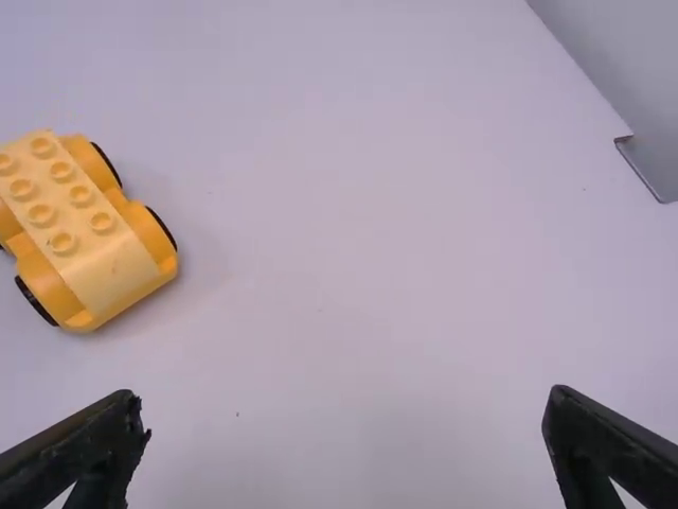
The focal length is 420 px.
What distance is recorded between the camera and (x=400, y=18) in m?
0.348

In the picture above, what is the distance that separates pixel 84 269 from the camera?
162mm

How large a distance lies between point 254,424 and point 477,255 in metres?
0.158

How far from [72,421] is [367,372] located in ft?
0.475

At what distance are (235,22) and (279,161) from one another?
0.131 meters

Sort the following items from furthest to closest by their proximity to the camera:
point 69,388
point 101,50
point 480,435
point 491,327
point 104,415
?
point 101,50
point 491,327
point 480,435
point 69,388
point 104,415

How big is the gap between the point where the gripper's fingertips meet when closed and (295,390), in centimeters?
10.4

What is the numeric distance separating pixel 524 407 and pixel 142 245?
0.200 metres

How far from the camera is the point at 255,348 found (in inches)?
7.81

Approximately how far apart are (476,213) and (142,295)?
0.198m

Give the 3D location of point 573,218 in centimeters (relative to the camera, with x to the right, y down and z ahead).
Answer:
(16.0, -2.8, 28.3)

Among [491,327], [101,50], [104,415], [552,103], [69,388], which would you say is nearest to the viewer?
[104,415]

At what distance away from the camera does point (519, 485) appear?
0.637 feet

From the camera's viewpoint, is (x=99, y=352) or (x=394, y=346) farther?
(x=394, y=346)

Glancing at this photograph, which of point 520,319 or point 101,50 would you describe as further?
point 101,50

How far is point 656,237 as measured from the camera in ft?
0.958

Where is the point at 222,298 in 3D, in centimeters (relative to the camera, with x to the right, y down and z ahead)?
(-5.8, 1.9, 20.6)

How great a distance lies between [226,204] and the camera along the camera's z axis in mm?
231

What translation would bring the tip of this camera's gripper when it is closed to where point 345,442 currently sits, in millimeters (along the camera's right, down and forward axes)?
(2, 48, 93)

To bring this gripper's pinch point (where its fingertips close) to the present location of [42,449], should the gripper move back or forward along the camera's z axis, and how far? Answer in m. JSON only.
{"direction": "back", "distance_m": 0.028}

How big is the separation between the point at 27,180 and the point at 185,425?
12.1 centimetres

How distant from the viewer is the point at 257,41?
0.298m

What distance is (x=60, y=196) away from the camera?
0.560ft

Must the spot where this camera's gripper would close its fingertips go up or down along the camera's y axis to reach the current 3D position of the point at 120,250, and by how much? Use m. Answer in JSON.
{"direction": "up", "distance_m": 0.038}

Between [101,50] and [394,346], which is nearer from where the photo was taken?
[394,346]

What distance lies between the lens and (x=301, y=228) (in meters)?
0.234

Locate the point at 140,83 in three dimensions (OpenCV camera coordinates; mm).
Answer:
(-125, -110, 258)
